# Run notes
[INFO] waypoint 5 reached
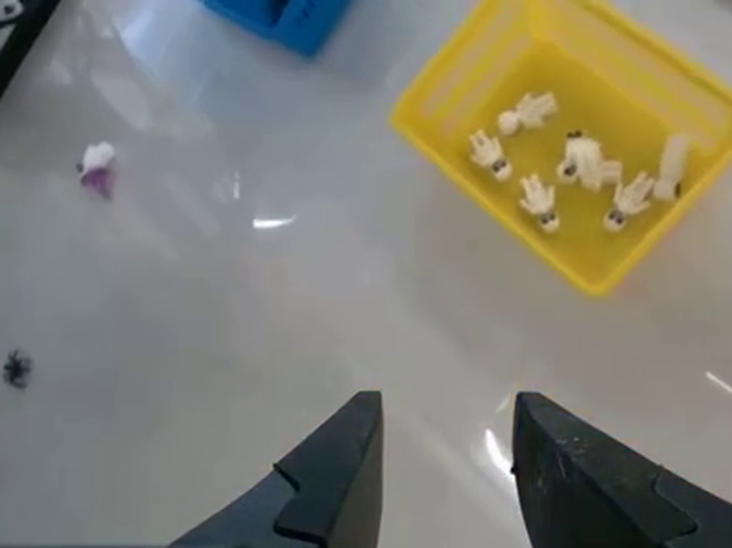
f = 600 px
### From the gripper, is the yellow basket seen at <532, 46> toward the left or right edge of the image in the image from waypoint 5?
Right

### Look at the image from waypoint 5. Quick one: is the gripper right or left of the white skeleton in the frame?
Left

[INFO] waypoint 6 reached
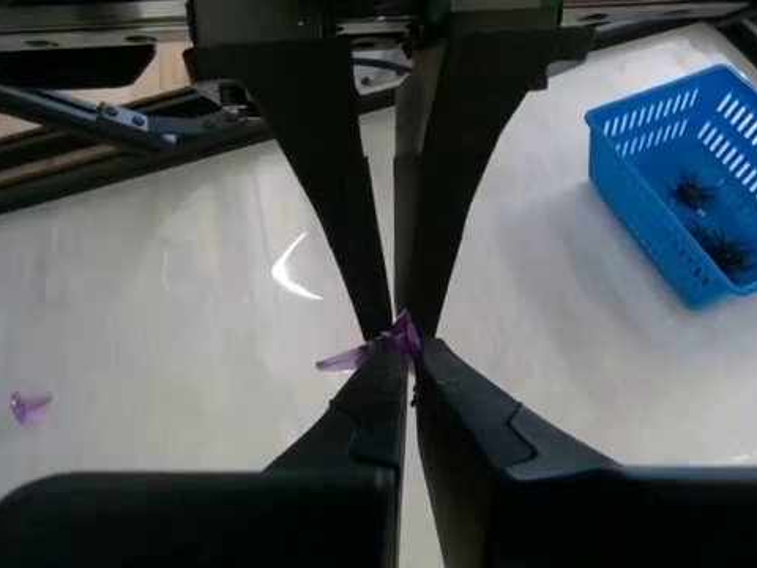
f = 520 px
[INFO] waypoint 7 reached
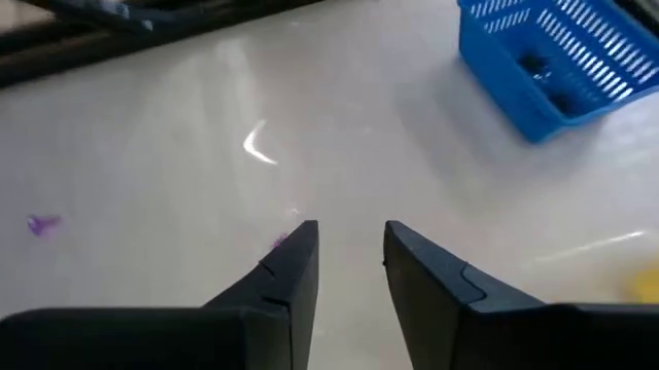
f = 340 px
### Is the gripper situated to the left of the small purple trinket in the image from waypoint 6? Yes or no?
No

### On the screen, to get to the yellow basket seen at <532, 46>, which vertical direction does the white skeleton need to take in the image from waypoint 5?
Up

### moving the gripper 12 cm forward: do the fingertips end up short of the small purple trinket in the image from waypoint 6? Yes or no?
Yes

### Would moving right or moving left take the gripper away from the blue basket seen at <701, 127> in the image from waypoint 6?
Left

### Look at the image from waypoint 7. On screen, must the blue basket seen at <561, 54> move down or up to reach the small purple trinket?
Down

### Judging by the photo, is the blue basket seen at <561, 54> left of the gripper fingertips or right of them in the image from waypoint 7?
Right

